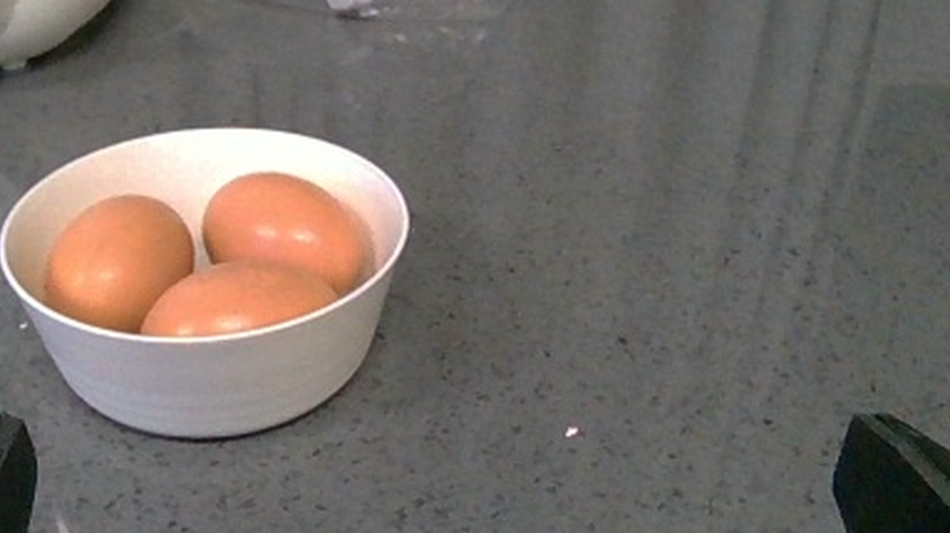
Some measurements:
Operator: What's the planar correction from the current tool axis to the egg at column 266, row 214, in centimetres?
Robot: left by 3.0 / down by 7.9
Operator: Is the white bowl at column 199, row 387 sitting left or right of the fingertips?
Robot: left
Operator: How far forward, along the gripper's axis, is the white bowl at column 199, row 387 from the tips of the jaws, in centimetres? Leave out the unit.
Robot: 12.1
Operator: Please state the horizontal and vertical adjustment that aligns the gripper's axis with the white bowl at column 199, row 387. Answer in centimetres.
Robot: left by 4.4 / down by 9.4
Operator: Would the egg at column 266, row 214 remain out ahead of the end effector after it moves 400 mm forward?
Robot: no
